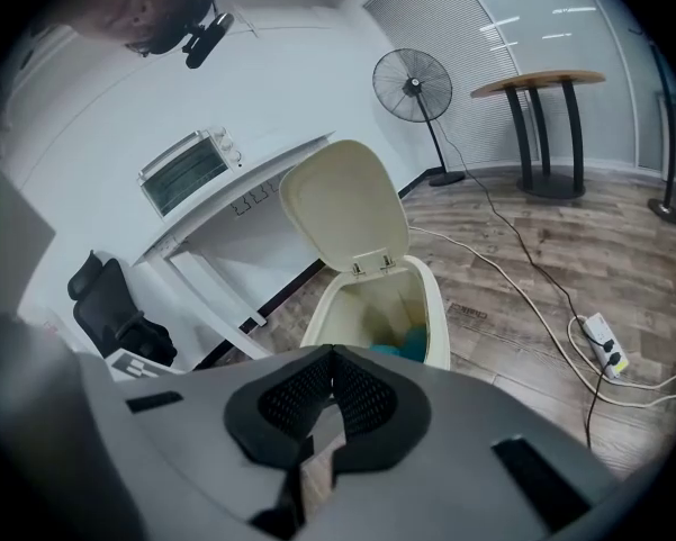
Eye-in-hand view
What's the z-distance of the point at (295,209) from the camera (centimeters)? 29.2 cm.
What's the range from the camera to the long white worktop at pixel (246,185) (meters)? 0.493 m.
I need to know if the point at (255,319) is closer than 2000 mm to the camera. Yes.
